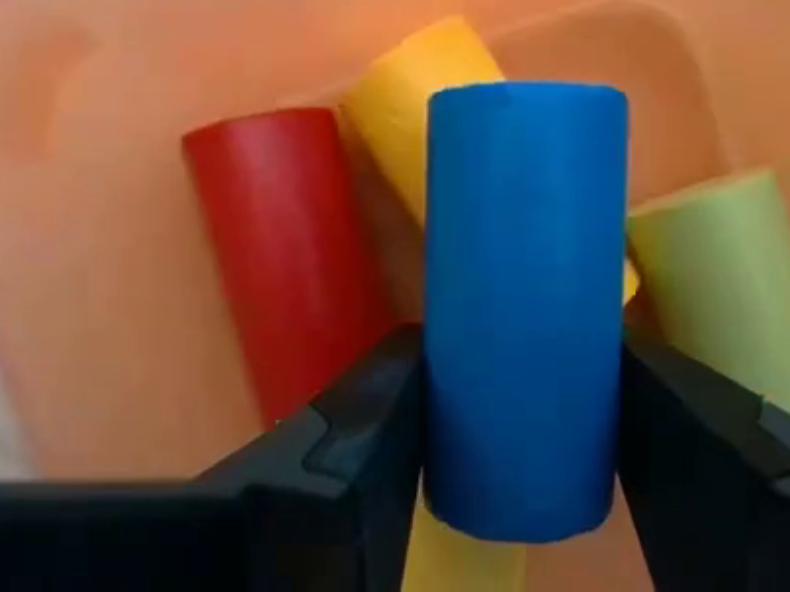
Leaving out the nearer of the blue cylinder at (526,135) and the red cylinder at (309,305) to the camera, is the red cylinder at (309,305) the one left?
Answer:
Yes
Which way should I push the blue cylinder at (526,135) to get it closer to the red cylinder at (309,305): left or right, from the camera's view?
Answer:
Left
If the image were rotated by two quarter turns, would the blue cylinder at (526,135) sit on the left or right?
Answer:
Left
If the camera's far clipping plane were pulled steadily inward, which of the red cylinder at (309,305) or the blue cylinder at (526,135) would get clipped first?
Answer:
The red cylinder
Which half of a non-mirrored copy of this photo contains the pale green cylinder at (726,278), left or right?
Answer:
Right
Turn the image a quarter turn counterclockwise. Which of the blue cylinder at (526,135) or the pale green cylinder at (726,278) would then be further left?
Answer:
The blue cylinder
